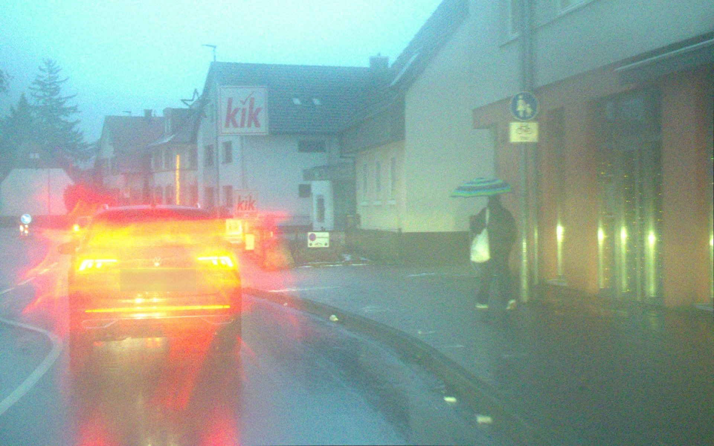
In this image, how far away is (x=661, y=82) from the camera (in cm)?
1682

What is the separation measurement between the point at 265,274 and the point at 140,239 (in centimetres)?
129

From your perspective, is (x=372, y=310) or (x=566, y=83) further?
(x=566, y=83)

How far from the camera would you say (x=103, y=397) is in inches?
486

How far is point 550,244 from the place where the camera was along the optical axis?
2159 cm

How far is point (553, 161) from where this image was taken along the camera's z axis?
2141 centimetres

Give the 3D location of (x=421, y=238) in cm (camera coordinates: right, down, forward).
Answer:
(182, 55, 3463)

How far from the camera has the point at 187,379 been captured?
12.5 meters

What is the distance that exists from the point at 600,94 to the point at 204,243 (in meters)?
8.59

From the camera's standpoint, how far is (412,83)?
3515 cm

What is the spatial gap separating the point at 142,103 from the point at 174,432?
324 cm

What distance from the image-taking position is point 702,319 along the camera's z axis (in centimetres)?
1551

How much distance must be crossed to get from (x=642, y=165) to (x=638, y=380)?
322 inches

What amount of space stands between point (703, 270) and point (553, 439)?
8.46 meters

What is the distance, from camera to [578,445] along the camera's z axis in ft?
24.0

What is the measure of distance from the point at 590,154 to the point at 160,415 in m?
9.50

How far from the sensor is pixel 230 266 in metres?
12.7

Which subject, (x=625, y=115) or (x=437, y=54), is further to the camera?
(x=437, y=54)

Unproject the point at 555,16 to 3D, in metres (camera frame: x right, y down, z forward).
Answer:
(3.31, -3.31, 21.01)

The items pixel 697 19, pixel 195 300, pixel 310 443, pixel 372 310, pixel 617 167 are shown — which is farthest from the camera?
pixel 617 167

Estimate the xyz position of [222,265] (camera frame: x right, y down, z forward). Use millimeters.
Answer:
(-1312, 461, 12652)

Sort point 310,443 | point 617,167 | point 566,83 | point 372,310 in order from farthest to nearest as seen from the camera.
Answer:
point 566,83 → point 617,167 → point 372,310 → point 310,443
